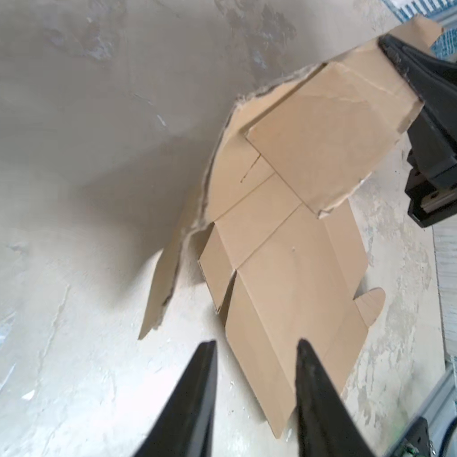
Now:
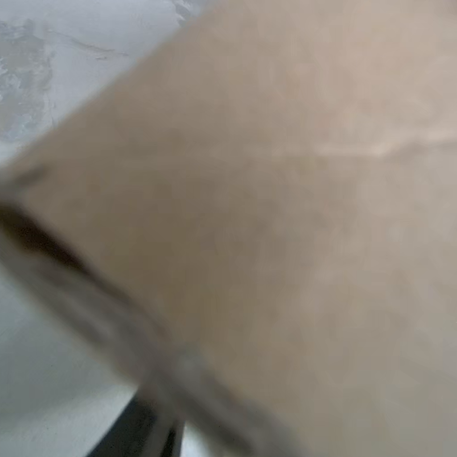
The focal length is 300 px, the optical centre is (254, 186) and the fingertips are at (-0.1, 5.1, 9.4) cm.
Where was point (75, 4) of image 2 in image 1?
out of view
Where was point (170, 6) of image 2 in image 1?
out of view
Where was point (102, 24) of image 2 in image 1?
out of view
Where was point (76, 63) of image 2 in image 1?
[143, 10]
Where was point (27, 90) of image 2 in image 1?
[109, 22]
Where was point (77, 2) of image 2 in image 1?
out of view
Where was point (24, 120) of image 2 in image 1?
[105, 45]
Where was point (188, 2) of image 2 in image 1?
out of view
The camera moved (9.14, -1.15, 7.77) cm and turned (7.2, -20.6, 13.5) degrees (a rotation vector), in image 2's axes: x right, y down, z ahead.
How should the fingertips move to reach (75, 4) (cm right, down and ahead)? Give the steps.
In image 1: out of view, so can't triangulate
Depth by eye ≈ 20.1 cm
Right of the camera ≈ -12.0 cm
Down from the camera ≈ -11.4 cm
From the fingertips = (right, down, depth) - fingertips = (-12.0, -11.4, 20.1) - (-0.1, 5.1, 9.4) = (-11.9, -16.5, 10.7) cm
Between the fingers? no
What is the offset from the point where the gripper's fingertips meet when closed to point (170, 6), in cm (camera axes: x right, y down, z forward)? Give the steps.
In image 1: out of view, so can't triangulate
Depth by eye ≈ 22.8 cm
Right of the camera ≈ -6.3 cm
Down from the camera ≈ -12.8 cm
From the fingertips = (right, down, depth) - fingertips = (-6.3, -12.8, 22.8) - (-0.1, 5.1, 9.4) = (-6.2, -17.9, 13.4) cm
Between the fingers? no
